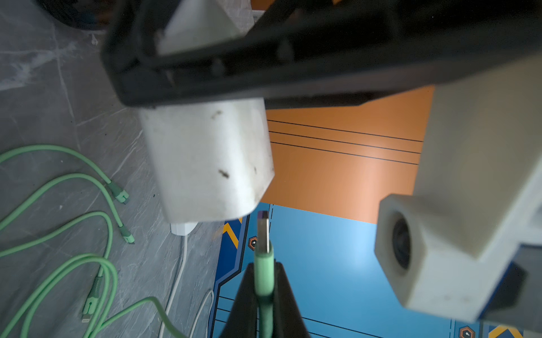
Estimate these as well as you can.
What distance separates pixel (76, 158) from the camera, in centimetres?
It's about 16.5 centimetres away.

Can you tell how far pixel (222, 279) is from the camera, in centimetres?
Somewhere near 66.5 centimetres.

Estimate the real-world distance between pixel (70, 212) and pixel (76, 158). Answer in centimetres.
Best guess: 4.5 centimetres.

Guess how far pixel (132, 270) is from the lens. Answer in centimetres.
I'd say 25.2 centimetres.

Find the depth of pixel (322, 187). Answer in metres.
I'd estimate 0.647 metres.

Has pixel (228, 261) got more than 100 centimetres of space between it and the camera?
no

